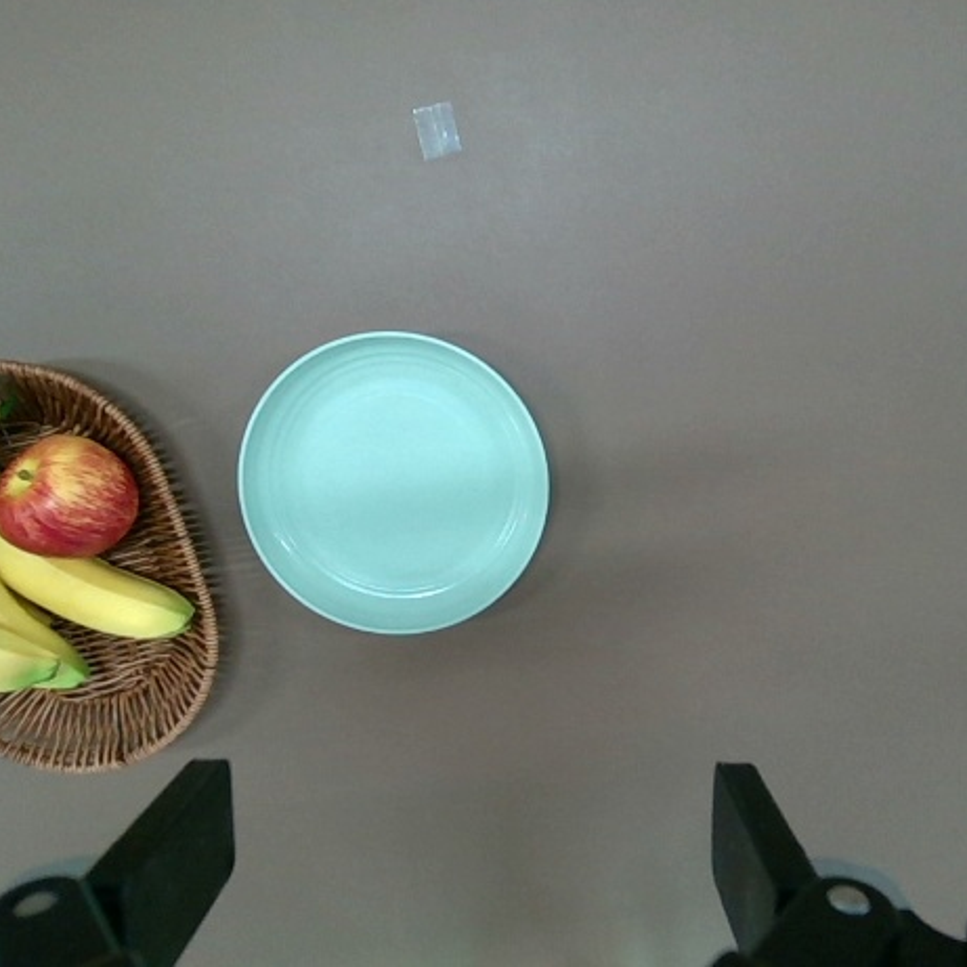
Prompt: How far is the fingertip position from the plate at (391,479)? Measure in centimeters.
Response: 38.6 centimeters.

Prompt: How far ahead of your fingertips is the banana at (103,598), counting only the way the gripper faces? Measure in centimeters.
Response: 33.9 centimeters.

Prompt: How far does the arm still need to advance before the fingertips are even with the red-yellow apple? Measure in centimeters.
Response: 30.3 centimeters.

Prompt: Depth estimate for the small pale scrap, please. Measure in centimeters.
Response: 49.8 centimeters.

Prompt: To center the red-yellow apple on the gripper's axis, what sideways and vertical motion is required? Measure in centimeters.
Response: Left: 25.6 centimeters / up: 2.0 centimeters.

